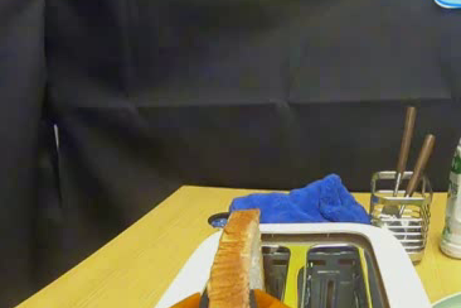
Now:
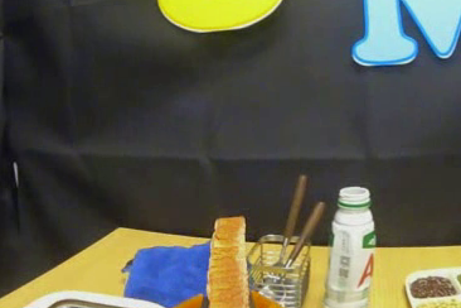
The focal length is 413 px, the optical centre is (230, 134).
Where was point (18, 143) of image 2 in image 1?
[61, 101]
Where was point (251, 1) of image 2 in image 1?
out of view
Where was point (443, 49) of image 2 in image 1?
out of view
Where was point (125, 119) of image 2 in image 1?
[191, 67]
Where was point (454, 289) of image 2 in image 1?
out of view
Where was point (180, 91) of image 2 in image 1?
[255, 35]
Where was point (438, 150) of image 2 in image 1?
out of view
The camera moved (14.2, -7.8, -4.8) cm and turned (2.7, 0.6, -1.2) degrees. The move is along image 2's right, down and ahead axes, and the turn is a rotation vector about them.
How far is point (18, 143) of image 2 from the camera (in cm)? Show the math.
Match in image 1: (61, 101)
Lens distortion: too large to triangulate
Depth ≈ 97.9 cm
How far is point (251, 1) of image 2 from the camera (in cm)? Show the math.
Match in image 1: out of view, so can't triangulate
Depth ≈ 74.6 cm
